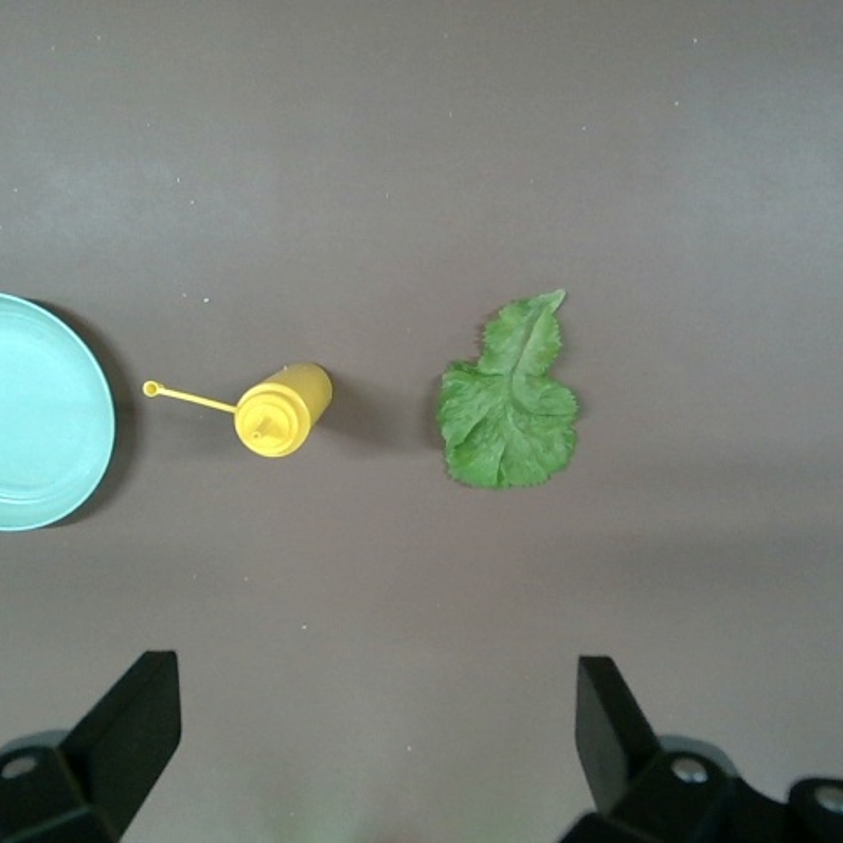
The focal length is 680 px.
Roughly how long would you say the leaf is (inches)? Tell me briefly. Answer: 5.6 inches end to end.
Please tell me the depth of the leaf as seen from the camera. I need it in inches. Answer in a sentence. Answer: That's 21.8 inches.
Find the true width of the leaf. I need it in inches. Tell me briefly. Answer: Probably around 3.9 inches.
